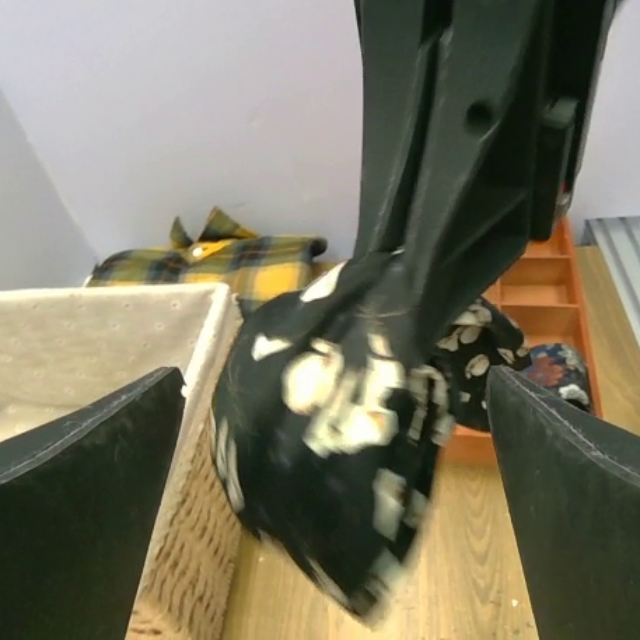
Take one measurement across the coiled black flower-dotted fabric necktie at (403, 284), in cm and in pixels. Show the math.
Real size ≈ 14.5 cm
Opposite edges: (305, 571), (498, 7)
Size in the image = √((498 − 305)² + (571 − 7)²) = 596 px
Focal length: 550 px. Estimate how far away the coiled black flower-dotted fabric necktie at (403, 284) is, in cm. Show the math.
Depth = focal length × real size ÷ size in the image = 550 × 14.5 ÷ 596 = 13.4 cm
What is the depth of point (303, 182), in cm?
74.8
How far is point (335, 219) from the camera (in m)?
0.78
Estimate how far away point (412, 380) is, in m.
0.13
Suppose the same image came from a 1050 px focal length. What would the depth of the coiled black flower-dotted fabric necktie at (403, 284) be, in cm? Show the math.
Depth = focal length × real size ÷ size in the image = 1050 × 14.5 ÷ 596 = 25.5 cm
